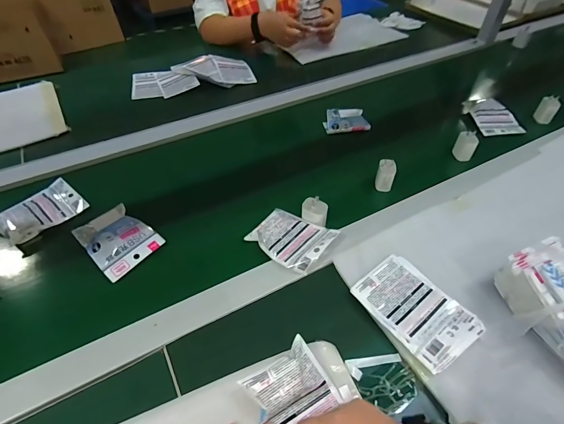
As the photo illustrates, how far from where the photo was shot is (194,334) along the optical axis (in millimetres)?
453

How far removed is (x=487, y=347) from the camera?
42.0 centimetres

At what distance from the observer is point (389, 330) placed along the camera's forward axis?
1.421 ft

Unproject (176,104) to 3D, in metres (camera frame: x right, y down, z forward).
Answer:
(-0.271, -0.277, 0.881)

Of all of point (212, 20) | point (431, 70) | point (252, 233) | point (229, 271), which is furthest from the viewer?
point (431, 70)

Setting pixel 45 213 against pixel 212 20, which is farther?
pixel 212 20

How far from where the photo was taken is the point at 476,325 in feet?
1.42

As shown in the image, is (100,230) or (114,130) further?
(114,130)

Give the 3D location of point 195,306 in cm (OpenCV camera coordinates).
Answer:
(-12.5, 13.6, 48.2)

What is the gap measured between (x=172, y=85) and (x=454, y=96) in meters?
1.02

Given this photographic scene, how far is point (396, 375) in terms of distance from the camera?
41.0 cm

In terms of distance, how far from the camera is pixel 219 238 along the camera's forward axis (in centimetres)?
62.9

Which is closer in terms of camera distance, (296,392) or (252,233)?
(296,392)

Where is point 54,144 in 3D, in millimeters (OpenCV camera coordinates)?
(-494, -145, 743)

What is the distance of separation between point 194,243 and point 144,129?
378 mm

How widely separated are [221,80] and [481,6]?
3.491ft

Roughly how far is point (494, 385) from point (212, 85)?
86.0 centimetres

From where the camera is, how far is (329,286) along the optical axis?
48.6cm

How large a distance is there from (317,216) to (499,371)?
1.052 ft

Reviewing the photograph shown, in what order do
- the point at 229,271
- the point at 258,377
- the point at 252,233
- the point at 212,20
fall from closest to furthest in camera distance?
the point at 258,377 < the point at 252,233 < the point at 229,271 < the point at 212,20

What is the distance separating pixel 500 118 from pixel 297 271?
2.098 ft

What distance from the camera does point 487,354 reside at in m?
0.41

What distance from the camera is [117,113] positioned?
835mm
